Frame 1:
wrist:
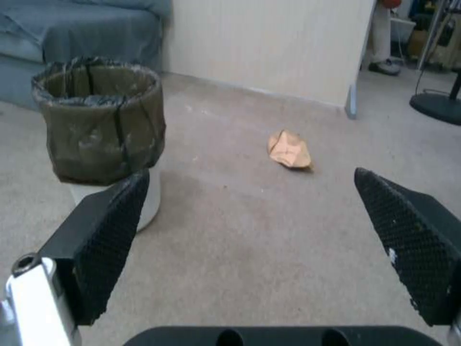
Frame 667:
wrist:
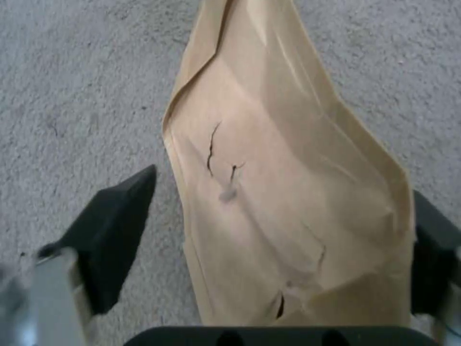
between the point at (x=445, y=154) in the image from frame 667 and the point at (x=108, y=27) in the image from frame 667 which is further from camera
the point at (x=108, y=27) in the image from frame 667
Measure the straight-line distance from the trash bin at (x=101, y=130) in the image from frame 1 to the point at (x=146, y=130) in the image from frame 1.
~82 mm
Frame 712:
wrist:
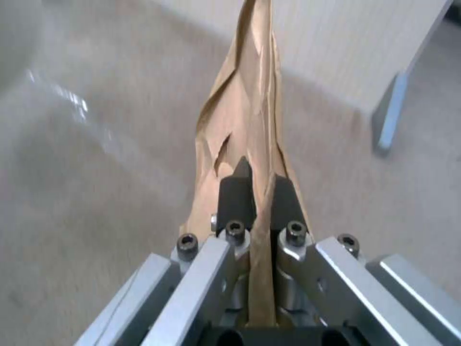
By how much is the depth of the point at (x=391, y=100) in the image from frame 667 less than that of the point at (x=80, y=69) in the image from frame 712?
356 mm
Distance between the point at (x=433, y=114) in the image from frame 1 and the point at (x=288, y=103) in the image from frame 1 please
~920 mm
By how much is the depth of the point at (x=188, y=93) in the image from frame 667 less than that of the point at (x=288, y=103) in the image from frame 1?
1224 mm
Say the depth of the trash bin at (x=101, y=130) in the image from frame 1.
~437 mm
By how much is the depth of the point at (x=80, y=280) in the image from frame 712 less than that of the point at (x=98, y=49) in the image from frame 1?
764 mm
